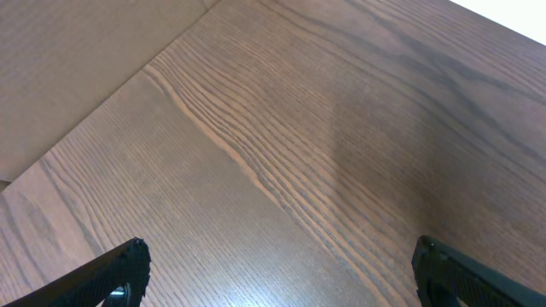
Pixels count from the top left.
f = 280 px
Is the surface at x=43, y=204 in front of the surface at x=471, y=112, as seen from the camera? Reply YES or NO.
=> NO
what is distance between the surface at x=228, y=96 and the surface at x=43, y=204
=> roughly 0.281 metres
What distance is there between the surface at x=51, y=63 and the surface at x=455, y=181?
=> roughly 0.484 metres
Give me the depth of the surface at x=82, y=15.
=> roughly 0.327 metres
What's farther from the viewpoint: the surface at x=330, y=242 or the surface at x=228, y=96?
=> the surface at x=228, y=96
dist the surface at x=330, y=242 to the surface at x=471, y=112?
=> roughly 0.215 metres
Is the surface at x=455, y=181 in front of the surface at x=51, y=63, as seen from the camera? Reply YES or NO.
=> YES
